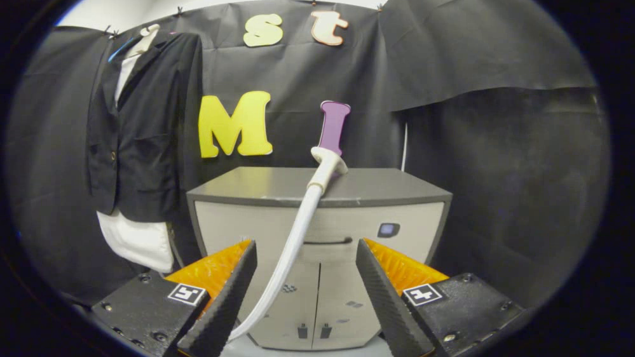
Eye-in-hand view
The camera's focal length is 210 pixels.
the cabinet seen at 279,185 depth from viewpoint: 40.0 centimeters
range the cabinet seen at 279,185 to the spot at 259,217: 9.4 centimeters
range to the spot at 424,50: 51.7 centimeters
